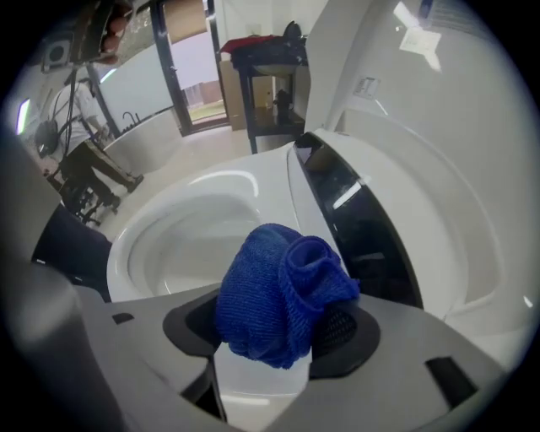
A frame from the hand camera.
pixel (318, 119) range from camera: 23 cm.
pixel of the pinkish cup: Not visible.
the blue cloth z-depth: 5 cm.
